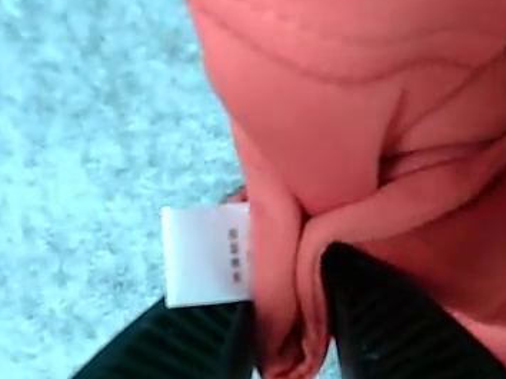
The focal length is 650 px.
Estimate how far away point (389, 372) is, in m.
0.09
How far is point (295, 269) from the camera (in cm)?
11.8
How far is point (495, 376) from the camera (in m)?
0.09
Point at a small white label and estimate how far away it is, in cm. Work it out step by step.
Pixel: (206, 255)
Endpoints: (204, 206), (210, 305)
Size in the image = sqrt((210 - 204)^2 + (305 - 206)^2) = 99 px
Real size: about 1.7 cm
Distance from the camera = focal length * real size / size in the image = 650 * 1.7 / 99 = 11.2 cm
